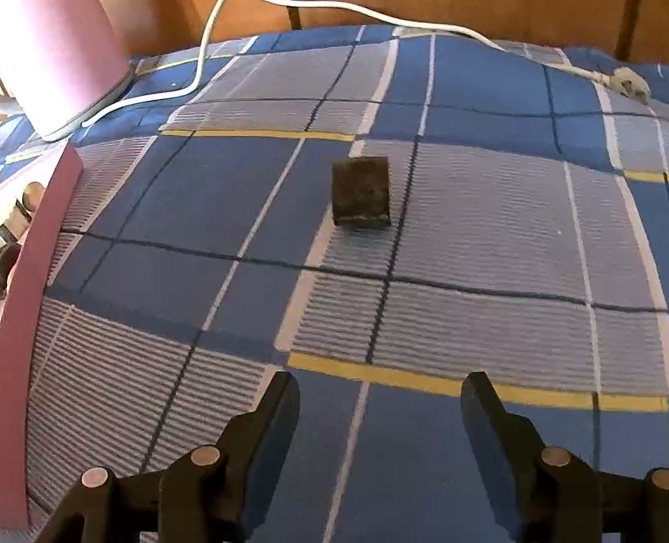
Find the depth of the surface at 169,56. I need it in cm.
It's roughly 41.4 cm from the lens.

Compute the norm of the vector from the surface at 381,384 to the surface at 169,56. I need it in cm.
47.8 cm or so.

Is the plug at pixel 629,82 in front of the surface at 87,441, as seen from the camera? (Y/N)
N.

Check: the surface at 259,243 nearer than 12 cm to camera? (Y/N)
N.

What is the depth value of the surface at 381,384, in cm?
Estimated at 14.3 cm.

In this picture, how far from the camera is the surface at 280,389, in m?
About 0.104 m from the camera.

